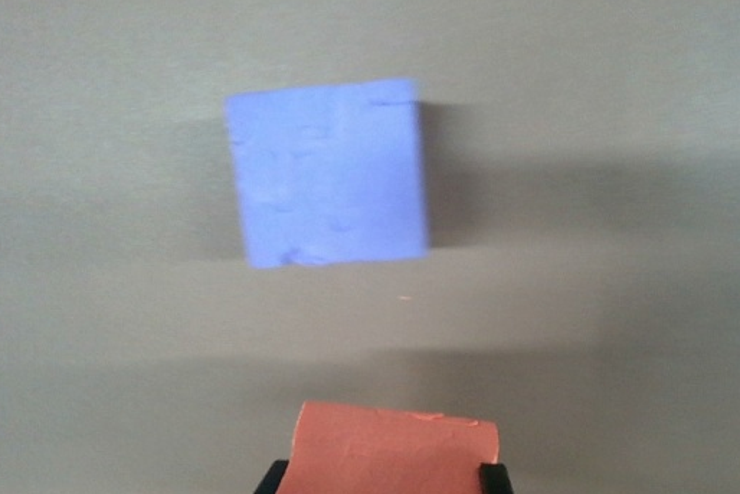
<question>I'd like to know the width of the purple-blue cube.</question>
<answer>roughly 6 centimeters</answer>
